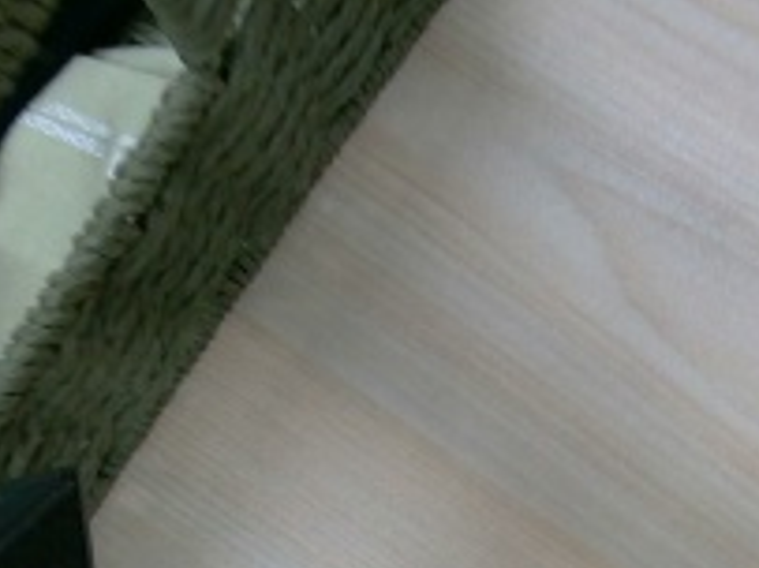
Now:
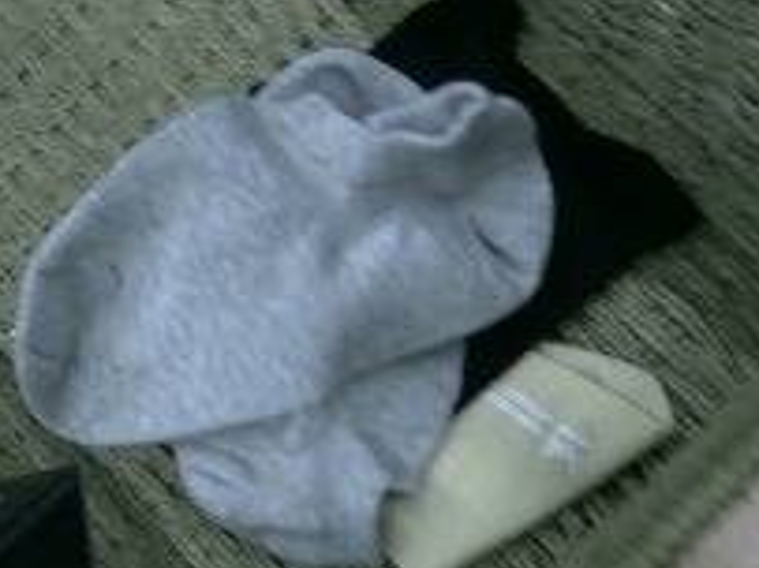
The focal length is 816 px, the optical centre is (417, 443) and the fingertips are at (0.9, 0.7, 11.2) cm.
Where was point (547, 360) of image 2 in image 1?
[98, 61]
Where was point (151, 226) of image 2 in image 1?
out of view
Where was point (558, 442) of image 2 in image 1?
[122, 156]
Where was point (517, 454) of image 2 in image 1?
[79, 185]
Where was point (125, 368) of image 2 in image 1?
out of view
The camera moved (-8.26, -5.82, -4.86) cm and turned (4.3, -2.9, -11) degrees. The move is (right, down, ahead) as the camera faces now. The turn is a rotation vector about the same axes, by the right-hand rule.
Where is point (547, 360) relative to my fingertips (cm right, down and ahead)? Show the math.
Match in image 1: (98, 61)
Lens distortion: small
Without the rotation = (98, 61) rotated by (-4.3, 2.9, 11) degrees = (223, 92)
Parallax in x = 223 - 547 = -324 px
Pixels from centre = 223 - 417 = -194 px
Depth = (focal length × move right - pixels from centre × move ahead) / parallax = (816 × (-8.26) - (-194) × (-4.86)) / (-324) = (-6740.16 - 942.84) / (-324) = -7683 / (-324) = 23.7 cm
Right of the camera = (x - centre x) × depth / focal length = (547 - 417) × 23.7 / 816 = 3.8 cm
Down from the camera = (y - centre y) × depth / focal length = (360 - 443) × 23.7 / 816 = -2.4 cm
From the fingertips = (right, down, depth) - fingertips = (3.8, -2.4, 23.7) - (0.9, 0.7, 11.2) = (2.9, -3.1, 12.5) cm
If I closed now, would that point be between the fingertips? no
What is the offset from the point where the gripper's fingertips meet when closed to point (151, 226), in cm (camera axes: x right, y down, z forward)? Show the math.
Match in image 1: out of view, so can't triangulate
Estimated depth ≈ 20.8 cm
Right of the camera = (x - centre x) × depth / focal length = (151 - 417) × 20.8 / 816 = -6.8 cm
Down from the camera = (y - centre y) × depth / focal length = (226 - 443) × 20.8 / 816 = -5.5 cm
From the fingertips = (right, down, depth) - fingertips = (-6.8, -5.5, 20.8) - (0.9, 0.7, 11.2) = (-7.7, -6.2, 9.6) cm
If I closed now, would that point be between the fingertips? no
